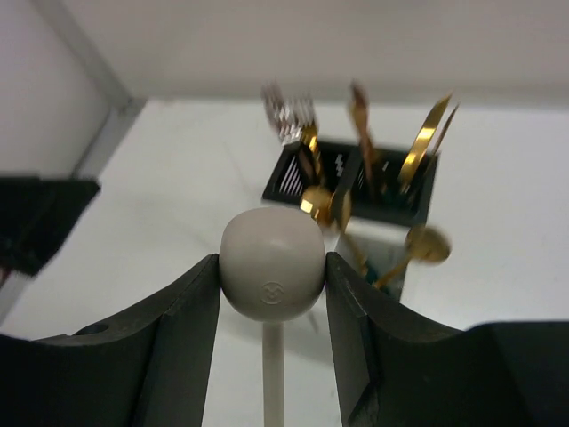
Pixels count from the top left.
In the depth comparison of the spot at (411, 51) and the spot at (336, 196), the closer one is the spot at (336, 196).
Relative to the camera, the spot at (181, 399) sits at a depth of 8.7 cm.
The estimated distance from the spot at (238, 21) to the spot at (87, 103) is 41.8 cm.
